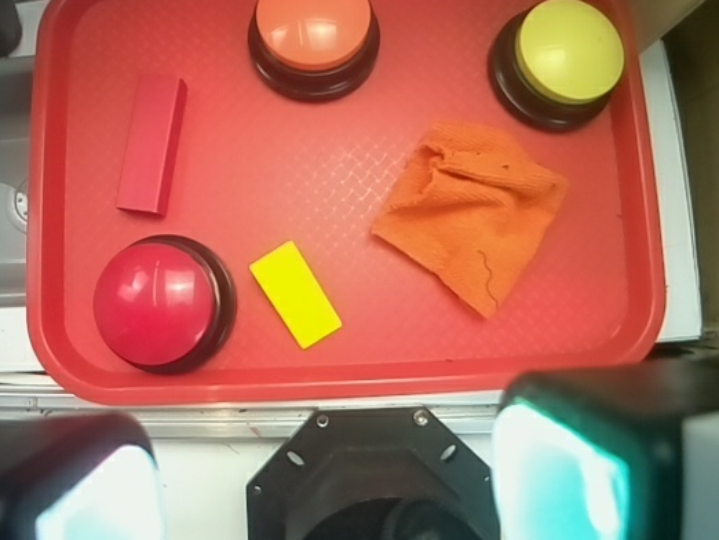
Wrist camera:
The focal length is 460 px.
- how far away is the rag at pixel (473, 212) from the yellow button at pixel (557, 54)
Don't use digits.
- Twelve centimetres.
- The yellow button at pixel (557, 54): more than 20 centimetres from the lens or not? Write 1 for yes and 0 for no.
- 1
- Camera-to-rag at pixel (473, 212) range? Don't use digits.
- Twenty-nine centimetres.
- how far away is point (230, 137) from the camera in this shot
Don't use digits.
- Thirty-one centimetres.
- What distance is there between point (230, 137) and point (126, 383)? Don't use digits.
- Eighteen centimetres.
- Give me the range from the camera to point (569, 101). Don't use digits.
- Thirty centimetres.
